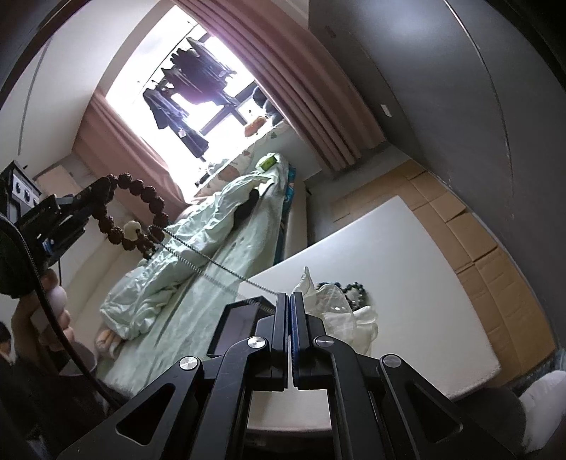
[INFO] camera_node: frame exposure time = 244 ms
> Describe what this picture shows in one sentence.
A wide-angle view of a room shows a white table with a few small items on it, a bed by a bright window, and a string of brown beads held up by a gripper on the left.
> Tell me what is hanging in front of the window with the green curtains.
The curtains are pink rather than green, and dark clothes are hanging by the window.
> Checking: how far is the surface at (341, 353) from my camera right now? Use cm. Tell me briefly.
It's roughly 6.9 cm from the lens.
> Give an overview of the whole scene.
The camera looks over a white table in a bedroom, with dark gripper parts along the bottom and left edges. A bed with a pale green cover sits beside a window with laundry hanging near it. A tall grey surface and a brown tiled floor are on the right.
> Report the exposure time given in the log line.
The logged exposure time is 244 ms.
